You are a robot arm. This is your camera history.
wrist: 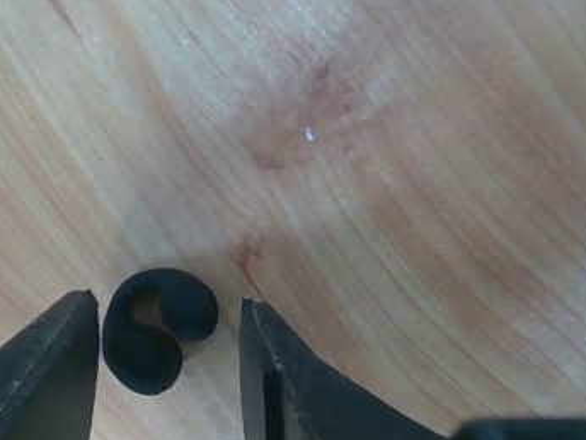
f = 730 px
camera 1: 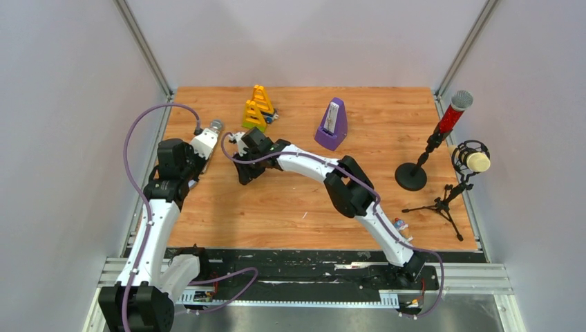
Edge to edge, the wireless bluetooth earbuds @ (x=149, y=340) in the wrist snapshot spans 2cm.
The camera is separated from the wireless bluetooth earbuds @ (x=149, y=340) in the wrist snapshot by 15cm.
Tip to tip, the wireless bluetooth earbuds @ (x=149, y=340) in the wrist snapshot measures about 3cm.
